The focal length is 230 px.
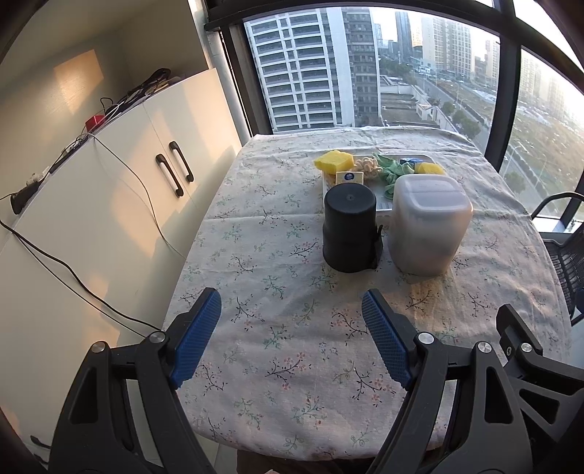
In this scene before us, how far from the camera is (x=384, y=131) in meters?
0.625

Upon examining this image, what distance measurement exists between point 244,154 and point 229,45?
0.451 metres

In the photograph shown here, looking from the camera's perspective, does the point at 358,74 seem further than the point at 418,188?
Yes

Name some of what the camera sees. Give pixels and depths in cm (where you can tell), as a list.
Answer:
- white cabinet (109, 204): 33.2 cm
- tray (383, 208)

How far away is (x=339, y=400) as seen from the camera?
217 mm

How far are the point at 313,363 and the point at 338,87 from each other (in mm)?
976

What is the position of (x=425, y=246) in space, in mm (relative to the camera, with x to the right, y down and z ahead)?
(179, 18, 260)

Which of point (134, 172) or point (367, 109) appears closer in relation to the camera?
point (134, 172)

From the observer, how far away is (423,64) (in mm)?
624

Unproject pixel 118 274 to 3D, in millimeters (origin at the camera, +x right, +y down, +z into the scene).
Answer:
(-347, 84, 354)

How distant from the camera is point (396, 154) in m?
0.477

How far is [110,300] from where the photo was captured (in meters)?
0.325

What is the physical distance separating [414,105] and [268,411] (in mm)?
1150

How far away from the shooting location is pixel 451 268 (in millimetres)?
298

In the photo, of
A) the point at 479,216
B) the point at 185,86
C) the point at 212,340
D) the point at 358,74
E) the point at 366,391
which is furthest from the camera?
the point at 358,74

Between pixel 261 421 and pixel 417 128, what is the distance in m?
0.848

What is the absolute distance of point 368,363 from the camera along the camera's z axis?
0.795 ft

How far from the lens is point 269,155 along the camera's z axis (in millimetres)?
628
